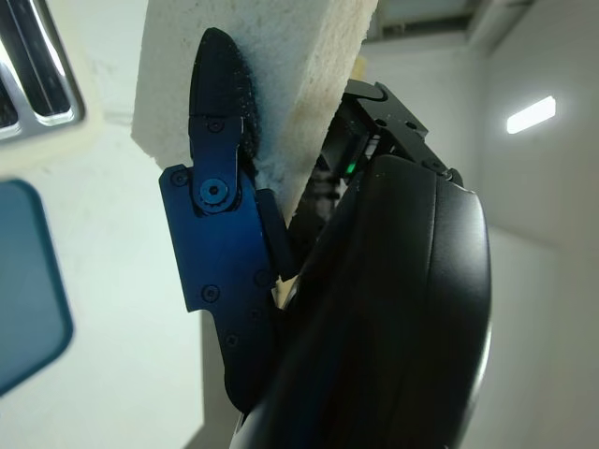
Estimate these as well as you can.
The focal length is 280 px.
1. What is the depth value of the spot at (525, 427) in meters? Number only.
3.00
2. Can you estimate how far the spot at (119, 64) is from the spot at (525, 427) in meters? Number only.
4.63
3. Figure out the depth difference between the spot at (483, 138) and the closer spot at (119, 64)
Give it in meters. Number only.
3.98
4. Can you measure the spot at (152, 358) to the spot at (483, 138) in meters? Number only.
5.35
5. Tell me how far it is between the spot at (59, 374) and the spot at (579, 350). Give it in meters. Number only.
4.04
